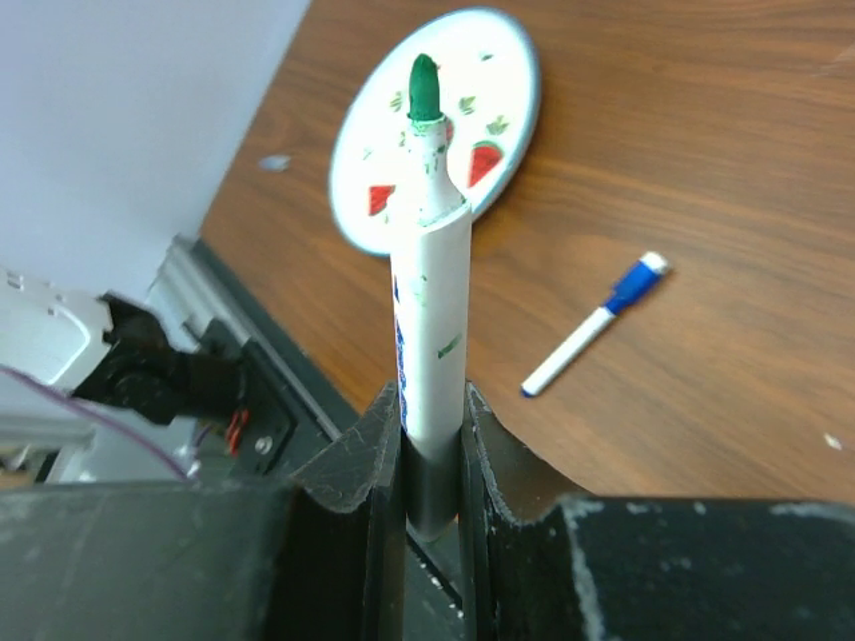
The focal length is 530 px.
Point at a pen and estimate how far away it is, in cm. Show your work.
Position in the image: (651, 267)
Edge pixels: (528, 397), (662, 256)
Size in pixels = √((662 − 528)² + (397 − 256)²) = 195 px
Actual size ≈ 11.0 cm
Distance = focal length × actual size / size in pixels = 530 × 11.0 / 195 = 29.9 cm
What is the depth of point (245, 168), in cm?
63.4
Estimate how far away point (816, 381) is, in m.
0.236
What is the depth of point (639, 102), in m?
0.323
